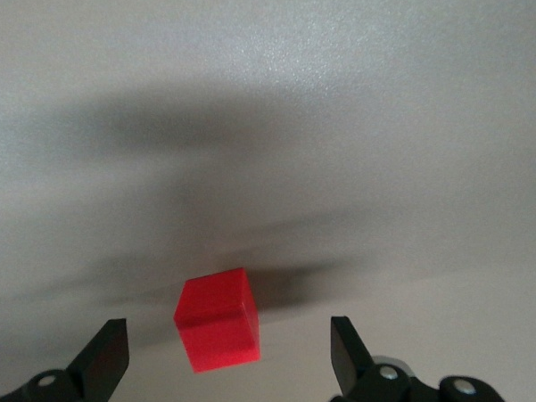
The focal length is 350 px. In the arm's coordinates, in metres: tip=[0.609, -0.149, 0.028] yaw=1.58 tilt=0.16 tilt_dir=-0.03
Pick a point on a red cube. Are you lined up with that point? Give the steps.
Red cube: at (216, 317)
Spot straight below the gripper: (229, 324)
Offset right in the image ≈ -0.006 m
Offset up in the image ≈ 0.005 m
Image right, in the arm's axes = (cos(yaw), sin(yaw)) = (cos(1.58), sin(1.58)) = (-0.009, 1.000)
Image up, in the arm's axes = (-sin(yaw), cos(yaw)) = (-1.000, -0.009)
Move = offset right · image right + offset up · image up = -0.006 · (-0.009, 1.000) + 0.005 · (-1.000, -0.009) = (-0.005, -0.006) m
New position = tip + move = (0.609, -0.149) + (-0.005, -0.006) = (0.604, -0.155) m
Distance to move = √((-0.005)² + (-0.006)²) = 0.008 m
Lined up (within 0.02 m)? 0.008 < 0.02, so yes
